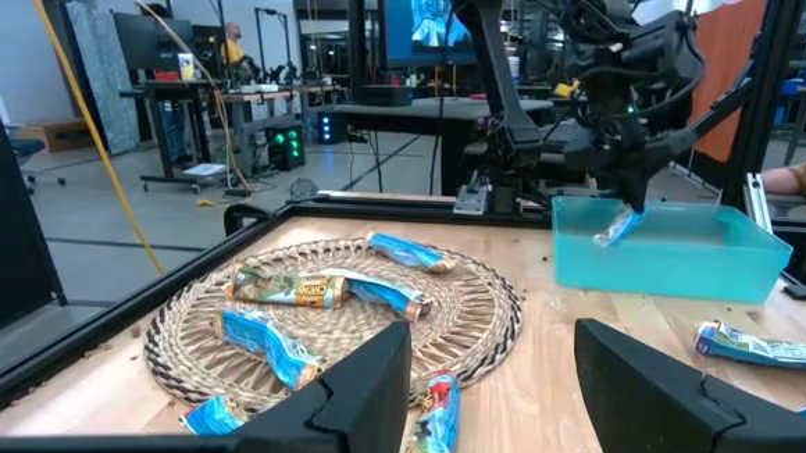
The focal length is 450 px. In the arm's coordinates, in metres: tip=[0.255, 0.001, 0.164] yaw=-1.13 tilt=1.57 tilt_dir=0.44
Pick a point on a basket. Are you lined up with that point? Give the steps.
Basket: pixel (334, 313)
Going straight down, the gripper lands: below the picture
Offset right in the picture ~ -0.122 m
Offset up in the picture ~ 0.312 m
Picture right, in the arm's axes = (cos(yaw), sin(yaw)) = (cos(-1.13), sin(-1.13)) = (0.427, -0.904)
Picture up, in the arm's axes = (-sin(yaw), cos(yaw)) = (0.904, 0.427)
Move = offset right * picture right + offset up * picture up = -0.122 * (0.427, -0.904) + 0.312 * (0.904, 0.427) = (0.230, 0.244) m
Target = tip + move = (0.255, 0.001) + (0.230, 0.244) = (0.485, 0.245) m
Distance to move = sqrt(0.230**2 + 0.244**2) = 0.335 m
Lined up (within 0.02 m)? 0.335 >= 0.02, so no
